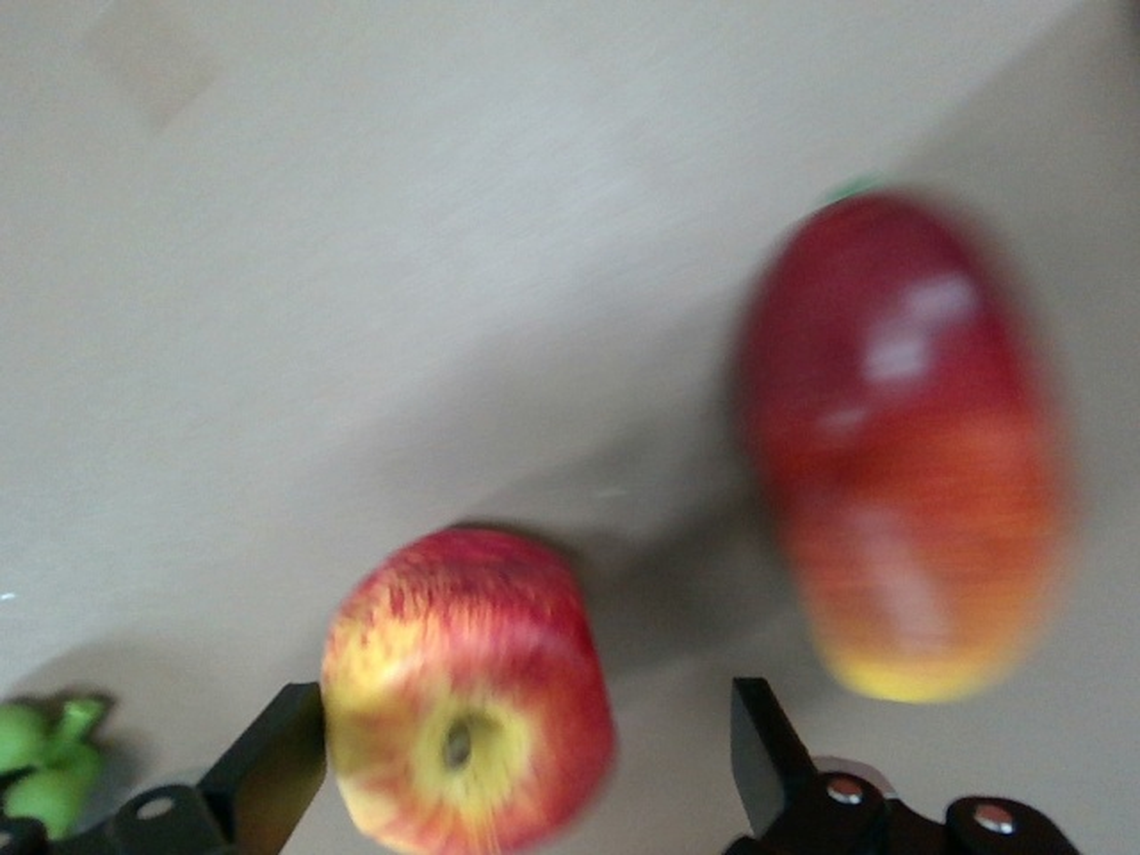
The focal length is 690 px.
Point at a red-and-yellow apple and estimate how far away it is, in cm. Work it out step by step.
Pixel: (467, 713)
Edges: (326, 729), (597, 661)
Span in the image = sqrt((597 - 326)**2 + (729 - 661)**2) = 279 px
Physical span ~ 6.3 cm
Depth = focal length * physical span / span in the image = 690 * 6.3 / 279 = 15.6 cm
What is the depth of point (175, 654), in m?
0.207
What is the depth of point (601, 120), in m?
0.175
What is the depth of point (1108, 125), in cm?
17.2
